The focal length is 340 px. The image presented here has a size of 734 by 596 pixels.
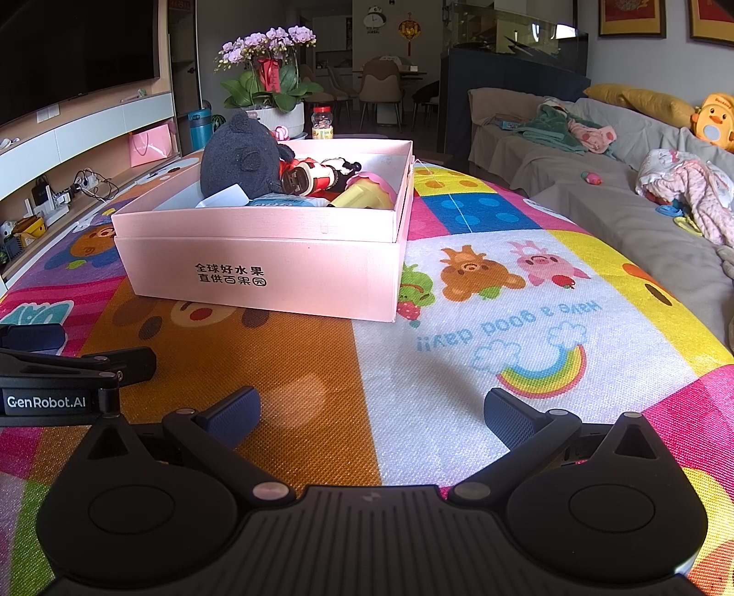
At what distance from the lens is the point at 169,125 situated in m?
1.867

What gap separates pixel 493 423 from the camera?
115 mm

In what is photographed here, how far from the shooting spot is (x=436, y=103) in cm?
327.0

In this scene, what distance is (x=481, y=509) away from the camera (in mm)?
51

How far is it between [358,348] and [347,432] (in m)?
0.052

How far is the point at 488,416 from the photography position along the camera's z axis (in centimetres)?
12.3

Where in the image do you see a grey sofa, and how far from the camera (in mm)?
(597,193), 723 mm

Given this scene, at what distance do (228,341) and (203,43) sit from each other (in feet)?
10.940

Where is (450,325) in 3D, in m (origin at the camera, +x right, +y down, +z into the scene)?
(0.045, 0.009, 0.192)

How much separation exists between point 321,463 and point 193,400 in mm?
73

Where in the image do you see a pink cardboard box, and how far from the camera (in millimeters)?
(257,271), 185 millimeters

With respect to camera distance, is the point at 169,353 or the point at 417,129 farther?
the point at 417,129

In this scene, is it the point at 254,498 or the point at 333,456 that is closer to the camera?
the point at 254,498

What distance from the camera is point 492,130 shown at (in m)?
1.432

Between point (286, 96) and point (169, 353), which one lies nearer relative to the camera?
point (169, 353)

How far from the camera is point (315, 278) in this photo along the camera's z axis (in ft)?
0.598

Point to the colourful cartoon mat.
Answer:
(505,321)

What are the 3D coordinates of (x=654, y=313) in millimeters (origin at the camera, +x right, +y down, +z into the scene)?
(204, 2, 184)

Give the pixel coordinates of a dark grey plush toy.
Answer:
(239, 156)

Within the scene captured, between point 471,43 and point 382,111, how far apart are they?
7.170ft

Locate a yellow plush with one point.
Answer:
(714,122)

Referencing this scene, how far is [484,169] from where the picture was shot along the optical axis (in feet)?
5.045
